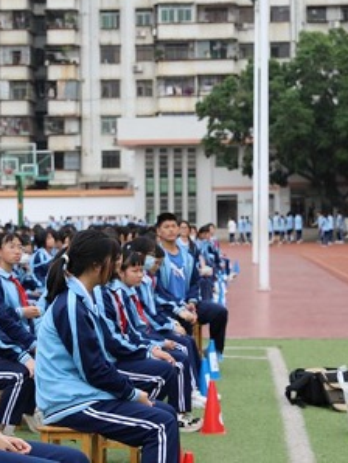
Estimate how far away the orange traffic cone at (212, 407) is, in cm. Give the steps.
Edges: (214, 380), (205, 434)
Real size ≈ 36.9 cm
Size in pixels = √((214 − 205)² + (434 − 380)²) = 55 px
Focal length ≈ 960 px
Depth = focal length × real size / size in pixels = 960 × 36.9 / 55 = 644.1 cm
